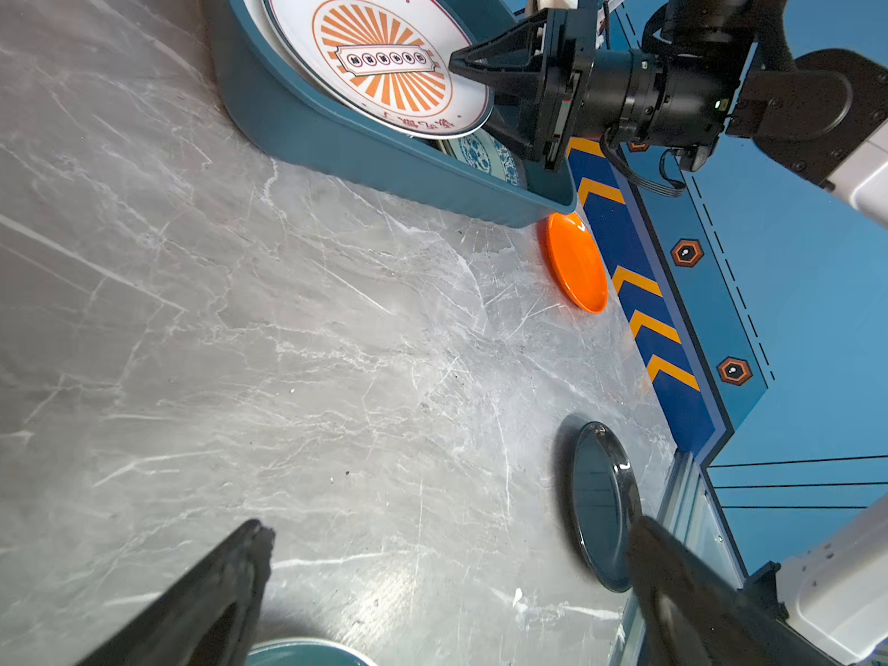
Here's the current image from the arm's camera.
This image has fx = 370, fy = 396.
- Because of the black plate at (605, 500), which side of the frame is the safe lane, right or left?
- Left.
- To drag the plastic bin at (298, 126) away from the centre of the photo, which way should it be pulled, left or right?
- Left.
